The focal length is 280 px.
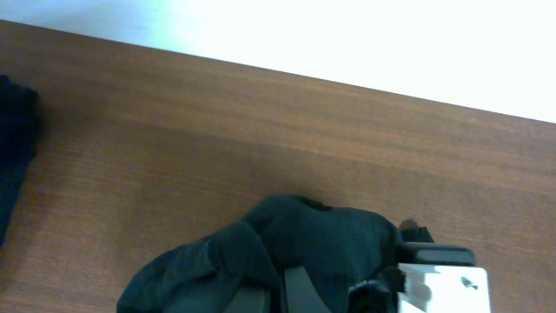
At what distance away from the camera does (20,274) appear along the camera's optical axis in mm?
324

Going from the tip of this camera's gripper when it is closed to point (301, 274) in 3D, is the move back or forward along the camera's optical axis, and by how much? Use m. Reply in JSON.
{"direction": "back", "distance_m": 0.025}

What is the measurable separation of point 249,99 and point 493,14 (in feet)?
1.145

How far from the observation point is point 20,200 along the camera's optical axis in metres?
0.360

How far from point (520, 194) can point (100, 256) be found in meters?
0.606

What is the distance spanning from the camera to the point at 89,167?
38.9 cm

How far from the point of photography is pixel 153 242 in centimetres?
35.4

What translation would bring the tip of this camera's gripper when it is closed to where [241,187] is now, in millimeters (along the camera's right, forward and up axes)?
(-50, 302, -9)

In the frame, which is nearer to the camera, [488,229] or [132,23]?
[488,229]

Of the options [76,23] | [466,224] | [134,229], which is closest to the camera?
[134,229]

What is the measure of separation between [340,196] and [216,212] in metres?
0.174

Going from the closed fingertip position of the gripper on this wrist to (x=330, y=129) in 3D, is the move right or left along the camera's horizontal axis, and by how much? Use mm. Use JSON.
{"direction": "right", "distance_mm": 85}

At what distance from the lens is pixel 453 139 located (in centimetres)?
46.9

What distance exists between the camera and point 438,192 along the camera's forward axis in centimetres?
42.3

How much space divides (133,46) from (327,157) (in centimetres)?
38.7

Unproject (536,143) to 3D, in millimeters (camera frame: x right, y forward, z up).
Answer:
(445, 481, 22)

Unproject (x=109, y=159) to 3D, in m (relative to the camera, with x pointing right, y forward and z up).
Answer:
(-0.239, 0.397, -0.004)

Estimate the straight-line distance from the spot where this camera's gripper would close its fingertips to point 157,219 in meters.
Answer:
0.317

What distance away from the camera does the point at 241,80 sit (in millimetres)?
481

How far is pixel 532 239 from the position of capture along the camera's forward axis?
404 mm

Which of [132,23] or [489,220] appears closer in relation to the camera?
[489,220]

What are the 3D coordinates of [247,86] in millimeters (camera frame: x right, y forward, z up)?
(-53, 476, 119)

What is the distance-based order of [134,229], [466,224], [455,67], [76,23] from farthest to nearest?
[76,23] → [455,67] → [466,224] → [134,229]

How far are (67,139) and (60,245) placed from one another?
0.152m

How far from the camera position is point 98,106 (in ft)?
1.419

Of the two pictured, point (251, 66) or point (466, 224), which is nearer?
point (466, 224)

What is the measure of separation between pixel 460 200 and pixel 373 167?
0.447ft
